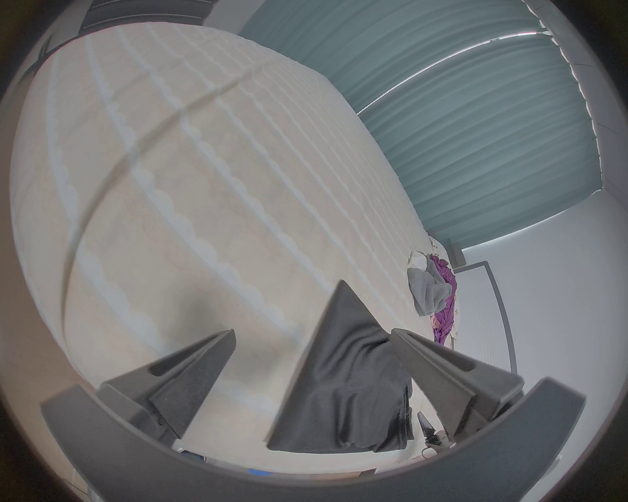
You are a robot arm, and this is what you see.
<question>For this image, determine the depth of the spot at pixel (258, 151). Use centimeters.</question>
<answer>The depth is 20.6 cm.</answer>
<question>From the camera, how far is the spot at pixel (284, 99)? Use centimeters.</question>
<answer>About 30.5 cm.</answer>
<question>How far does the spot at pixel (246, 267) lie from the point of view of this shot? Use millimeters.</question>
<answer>It's 154 mm away.</answer>
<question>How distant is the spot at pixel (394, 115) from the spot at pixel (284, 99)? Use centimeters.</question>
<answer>My estimate is 128.2 cm.</answer>
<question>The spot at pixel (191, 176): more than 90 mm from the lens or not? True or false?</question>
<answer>true</answer>
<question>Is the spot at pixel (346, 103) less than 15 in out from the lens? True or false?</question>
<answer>false</answer>
